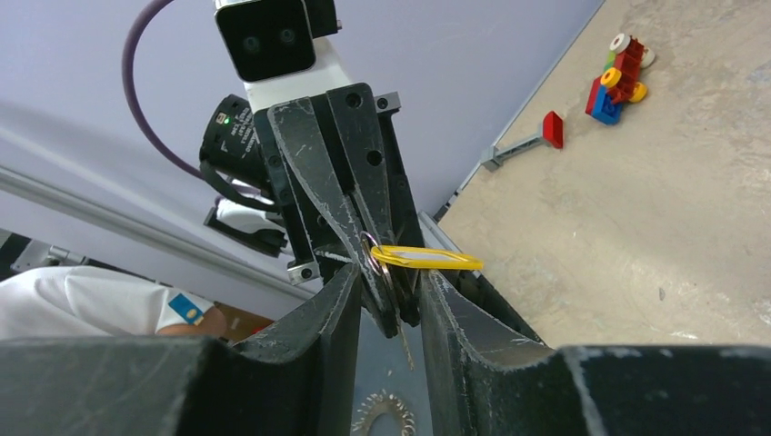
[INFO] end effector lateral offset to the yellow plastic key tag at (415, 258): right 10mm
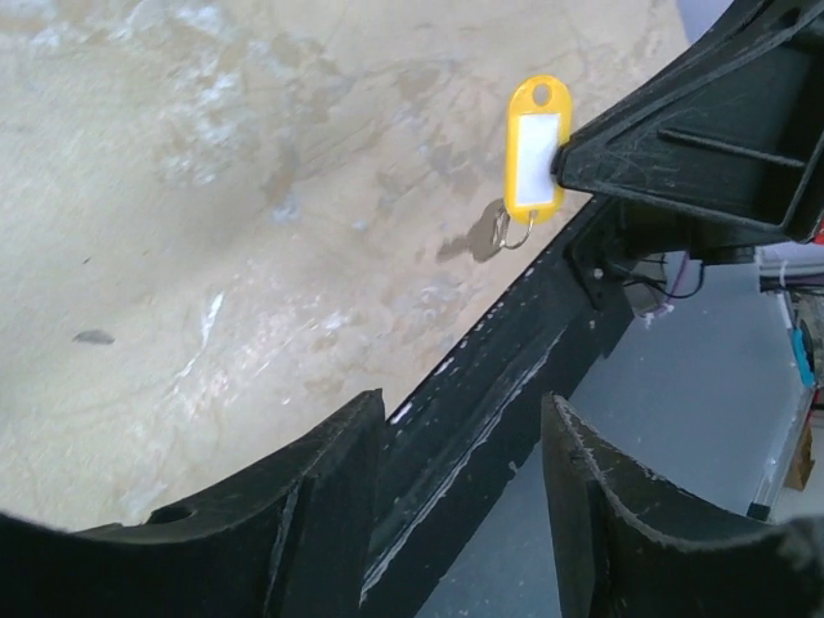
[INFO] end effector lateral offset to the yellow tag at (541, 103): right 24mm
